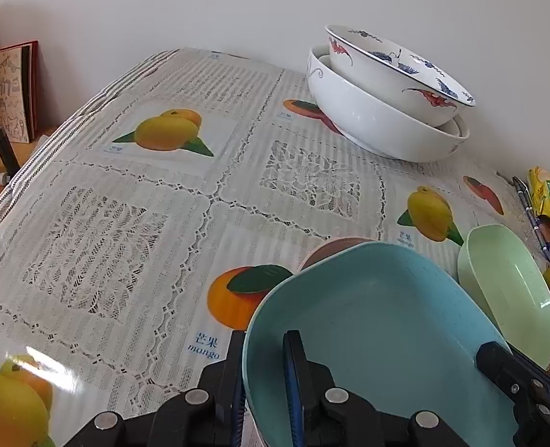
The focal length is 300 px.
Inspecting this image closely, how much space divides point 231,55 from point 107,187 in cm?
29.9

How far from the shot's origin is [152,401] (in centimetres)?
11.3

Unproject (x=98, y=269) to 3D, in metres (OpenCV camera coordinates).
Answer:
(-0.102, 0.023, 0.148)

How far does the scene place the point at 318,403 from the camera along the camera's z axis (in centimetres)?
7.1

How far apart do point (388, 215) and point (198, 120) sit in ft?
0.611

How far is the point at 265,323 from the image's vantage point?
0.370 feet

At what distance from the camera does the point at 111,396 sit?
0.356 feet

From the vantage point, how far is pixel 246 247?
0.598ft

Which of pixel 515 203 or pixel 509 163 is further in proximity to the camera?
pixel 509 163

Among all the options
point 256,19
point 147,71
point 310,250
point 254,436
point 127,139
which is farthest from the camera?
point 256,19

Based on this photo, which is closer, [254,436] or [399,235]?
[254,436]

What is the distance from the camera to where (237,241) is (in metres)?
0.183

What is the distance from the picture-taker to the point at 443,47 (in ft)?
1.063

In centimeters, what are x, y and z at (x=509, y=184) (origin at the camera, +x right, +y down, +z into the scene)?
(41.5, -8.7, 40.4)

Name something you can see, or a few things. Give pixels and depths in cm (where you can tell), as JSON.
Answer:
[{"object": "pink plate", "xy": [327, 250]}, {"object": "green square plate", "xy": [510, 286], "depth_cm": 23.2}, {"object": "blue square plate", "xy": [380, 339], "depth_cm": 13.9}]

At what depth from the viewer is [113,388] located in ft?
0.364

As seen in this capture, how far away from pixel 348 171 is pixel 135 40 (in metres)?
0.399

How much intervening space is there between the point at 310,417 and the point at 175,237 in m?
0.136
